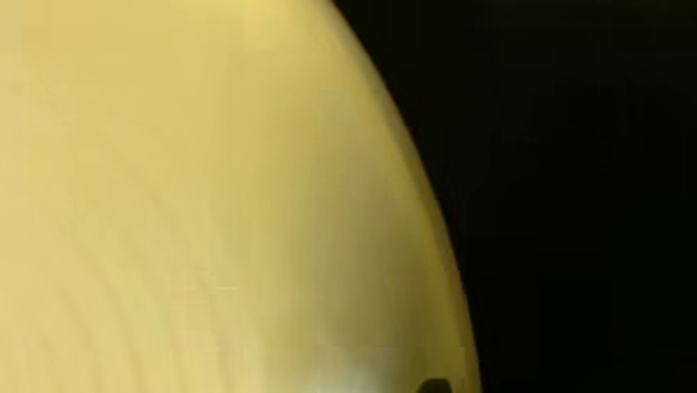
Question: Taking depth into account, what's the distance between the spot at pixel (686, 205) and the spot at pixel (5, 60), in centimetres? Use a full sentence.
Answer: Measured in 3D, the distance from the spot at pixel (686, 205) to the spot at pixel (5, 60) is 10.1 cm.

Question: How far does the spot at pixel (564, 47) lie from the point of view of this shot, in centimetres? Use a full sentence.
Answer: In this image, the depth of the spot at pixel (564, 47) is roughly 9.7 cm.

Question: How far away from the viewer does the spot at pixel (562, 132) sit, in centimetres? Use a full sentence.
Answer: The range from the camera to the spot at pixel (562, 132) is 9.8 cm.

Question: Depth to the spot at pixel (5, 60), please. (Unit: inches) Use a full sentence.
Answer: Along the camera's viewing axis, the spot at pixel (5, 60) is 4.7 in out.

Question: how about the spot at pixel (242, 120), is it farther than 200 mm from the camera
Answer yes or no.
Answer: No.

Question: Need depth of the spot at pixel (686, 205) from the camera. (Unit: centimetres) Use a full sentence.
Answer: The spot at pixel (686, 205) appears at a camera distance of 9.4 cm.

